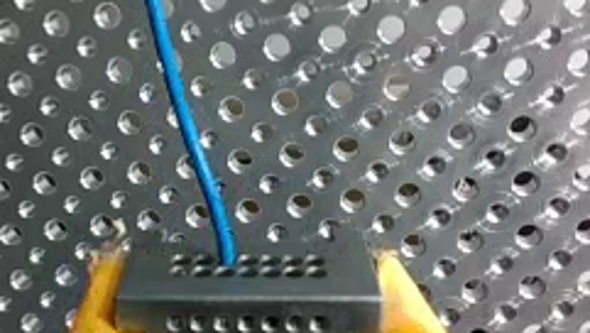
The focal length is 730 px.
[request] Determine whether the dark grey connector at [248, 280] is positioned at a distance of less than 9 cm from the camera.
[reply] No.
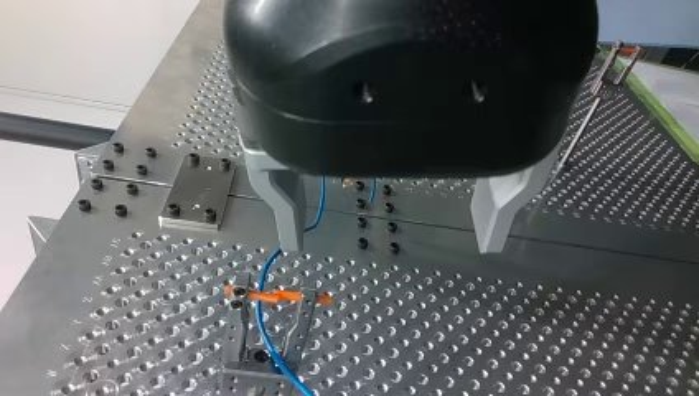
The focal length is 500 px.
[request] Determine whether the clip at [276, 296] is positioned at a distance of less than 10 cm from the camera.
[reply] No.
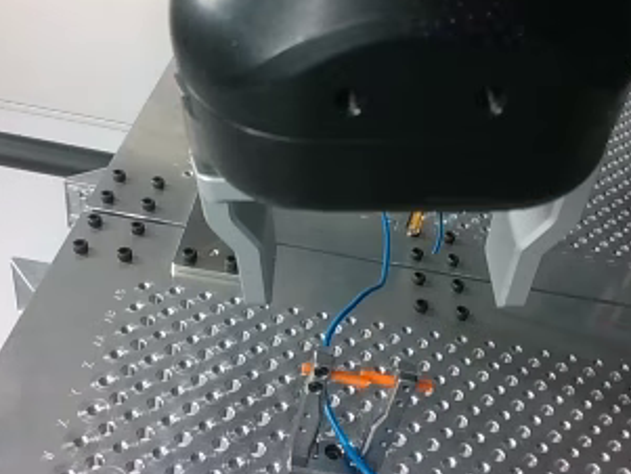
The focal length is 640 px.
[request] Determine whether the point at [577, 303] is positioned at a distance of less than 22 cm from the camera.
[reply] No.
